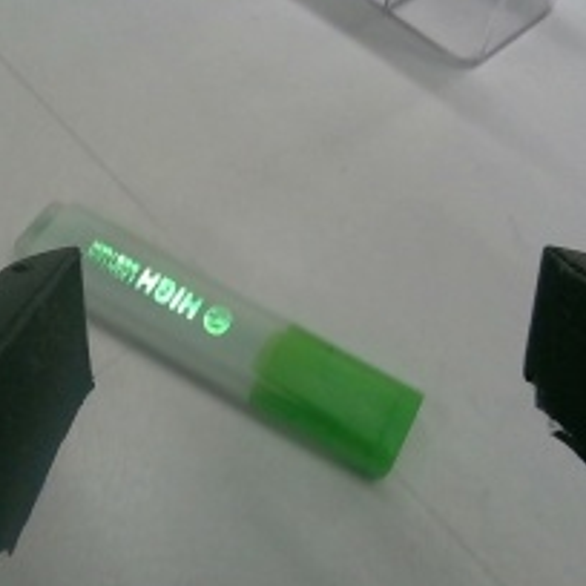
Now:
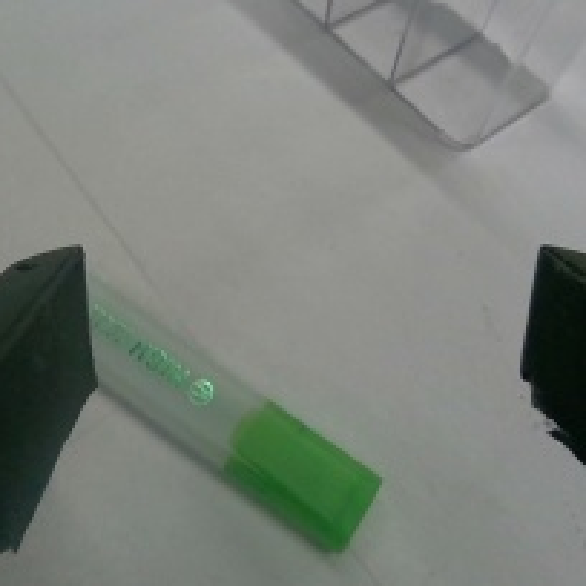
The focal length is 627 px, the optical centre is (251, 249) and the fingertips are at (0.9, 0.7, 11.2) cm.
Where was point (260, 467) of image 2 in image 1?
[291, 392]
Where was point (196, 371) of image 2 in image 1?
[211, 300]
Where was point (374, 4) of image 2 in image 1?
out of view
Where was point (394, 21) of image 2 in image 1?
out of view
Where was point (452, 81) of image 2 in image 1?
[450, 2]
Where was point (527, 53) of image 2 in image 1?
out of view
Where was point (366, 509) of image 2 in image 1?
[408, 429]
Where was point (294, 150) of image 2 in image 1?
[292, 80]
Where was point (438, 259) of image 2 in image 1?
[454, 175]
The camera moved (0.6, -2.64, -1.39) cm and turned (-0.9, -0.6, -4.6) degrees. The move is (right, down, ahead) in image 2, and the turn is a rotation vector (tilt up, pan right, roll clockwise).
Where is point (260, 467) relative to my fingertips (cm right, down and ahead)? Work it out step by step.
Same point in image 1: (291, 392)
Lens distortion: small
Corrected for the turn = (291, 392) rotated by (0.9, 0.6, 4.6) degrees = (286, 385)
Shift in y = 385 - 467 = -82 px
Pixels from centre = 385 - 249 = 136 px
Depth = (focal length * move down - pixels from centre * move ahead) / shift = (627 * (-2.64) - 136 * (-1.39)) / (-82) = (-1655.28 - (-189.04)) / (-82) = -1466.24 / (-82) = 17.9 cm
Right of the camera = (x - centre x) * depth / focal length = (260 - 251) * 17.9 / 627 = 0.3 cm
Down from the camera = (y - centre y) * depth / focal length = (467 - 249) * 17.9 / 627 = 6.2 cm
Offset = (right, down, depth) - fingertips = (0.3, 6.2, 17.9) - (0.9, 0.7, 11.2) = (-0.6, 5.5, 6.7) cm
Between the fingers? no
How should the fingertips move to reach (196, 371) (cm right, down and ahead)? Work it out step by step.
Same point in image 1: (211, 300)
Lens distortion: small
Corrected for the turn = (211, 300) rotated by (0.9, 0.6, 4.6) degrees = (214, 287)
Shift in y = 287 - 371 = -84 px
Pixels from centre = 287 - 249 = 38 px
Depth = (focal length * move down - pixels from centre * move ahead) / shift = (627 * (-2.64) - 38 * (-1.39)) / (-84) = (-1655.28 - (-52.82)) / (-84) = -1602.46 / (-84) = 19.1 cm
Right of the camera = (x - centre x) * depth / focal length = (196 - 251) * 19.1 / 627 = -1.7 cm
Down from the camera = (y - centre y) * depth / focal length = (371 - 249) * 19.1 / 627 = 3.7 cm
Offset = (right, down, depth) - fingertips = (-1.7, 3.7, 19.1) - (0.9, 0.7, 11.2) = (-2.6, 3.0, 7.9) cm
Between the fingers? no
